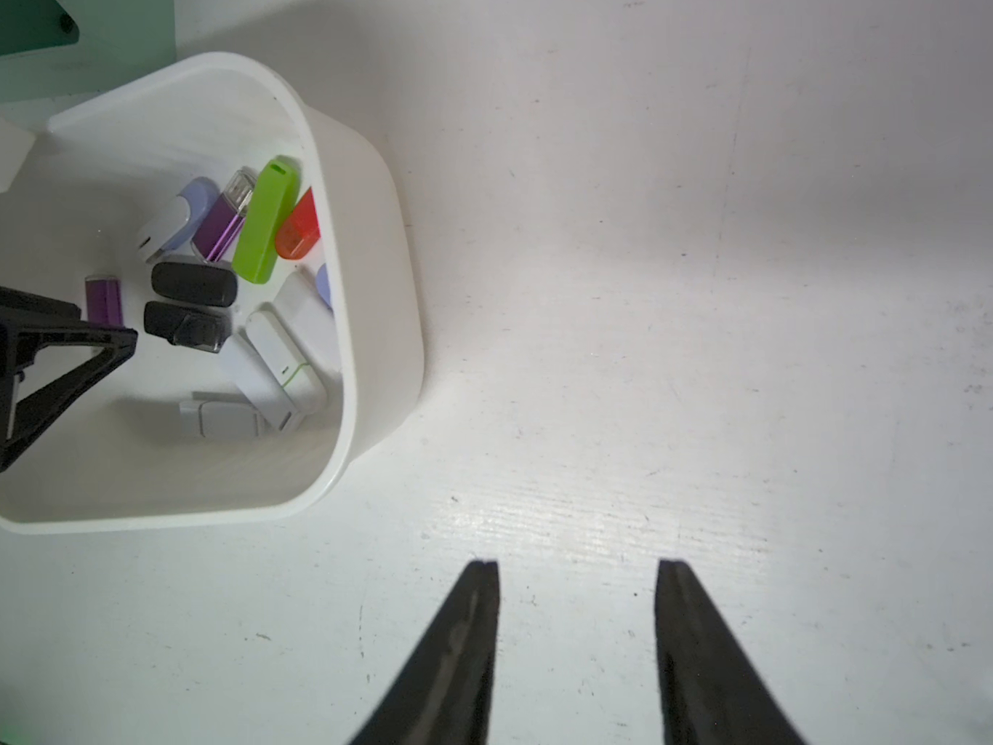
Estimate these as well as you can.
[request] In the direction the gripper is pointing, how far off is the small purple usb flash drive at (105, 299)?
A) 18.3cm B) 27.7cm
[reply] A) 18.3cm
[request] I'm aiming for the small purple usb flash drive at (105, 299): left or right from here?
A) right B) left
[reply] B) left
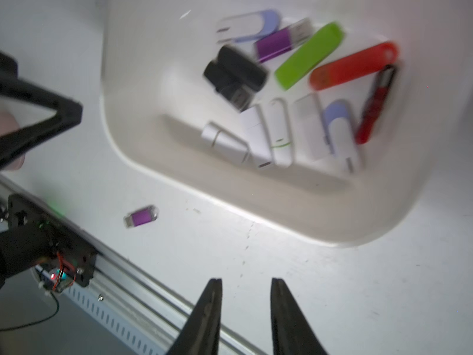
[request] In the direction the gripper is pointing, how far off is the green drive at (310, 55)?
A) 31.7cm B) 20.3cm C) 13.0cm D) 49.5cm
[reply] C) 13.0cm
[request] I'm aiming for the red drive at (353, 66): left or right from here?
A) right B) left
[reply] A) right
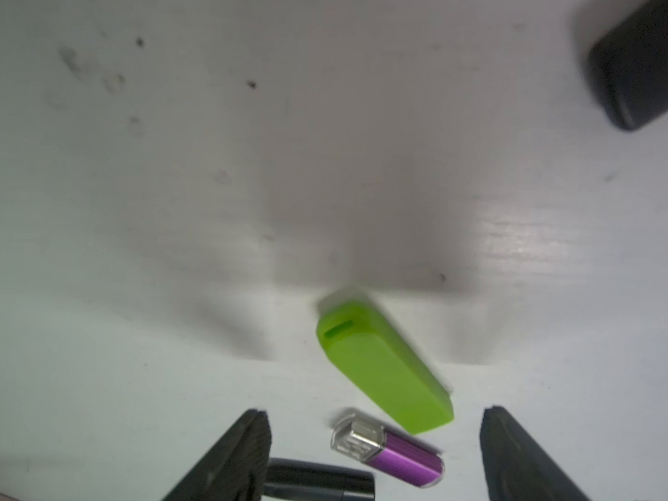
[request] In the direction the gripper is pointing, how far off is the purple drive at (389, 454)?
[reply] 1.4cm.
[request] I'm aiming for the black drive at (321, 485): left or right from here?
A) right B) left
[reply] B) left
